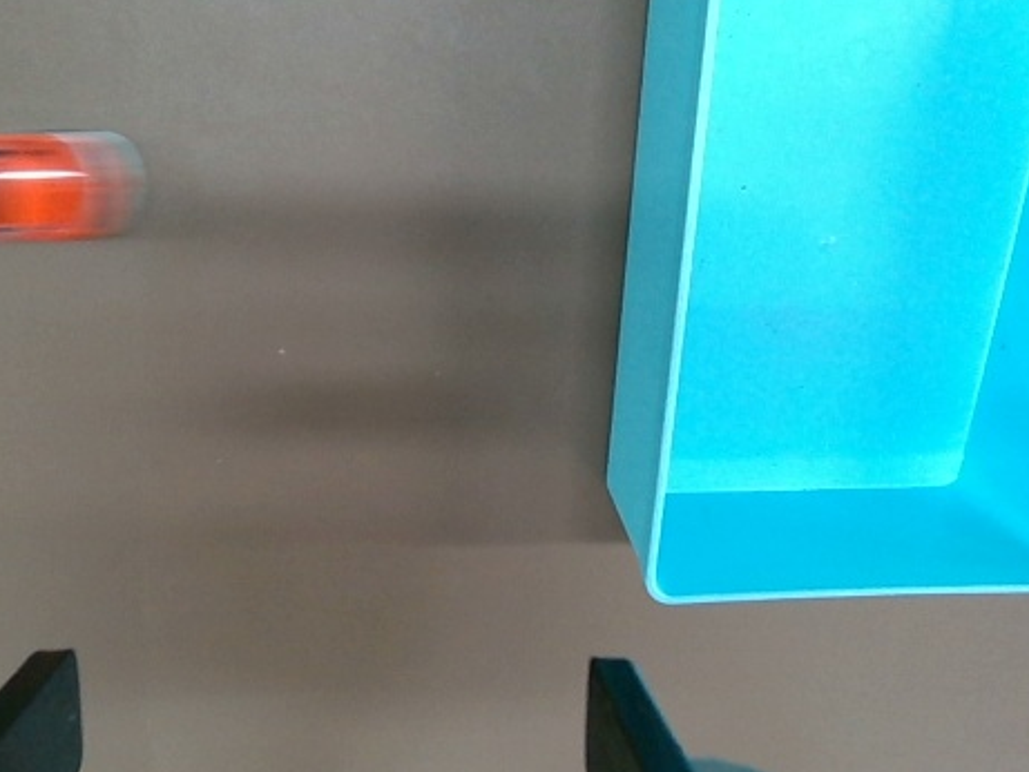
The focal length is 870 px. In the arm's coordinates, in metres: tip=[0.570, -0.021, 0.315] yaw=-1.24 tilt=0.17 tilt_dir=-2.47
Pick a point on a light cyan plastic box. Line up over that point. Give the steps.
Light cyan plastic box: at (862, 367)
Where the gripper would land: (337, 315)
Gap right in the image ≈ 0.301 m
Gap up in the image ≈ -0.037 m
Image right, in the arm's axes = (cos(yaw), sin(yaw)) = (cos(-1.24), sin(-1.24)) = (0.325, -0.946)
Image up, in the arm's axes = (-sin(yaw), cos(yaw)) = (0.946, 0.325)
Move = gap right × image right + gap up × image up = 0.301 × (0.325, -0.946) + (-0.037) × (0.946, 0.325) = (0.063, -0.297) m
Goal = tip + move = (0.570, -0.021) + (0.063, -0.297) = (0.633, -0.318) m
Distance to move = √(0.063² + (-0.297)²) = 0.304 m
Lined up to begin with (within 0.02 m)? 0.304 ≥ 0.02, so no
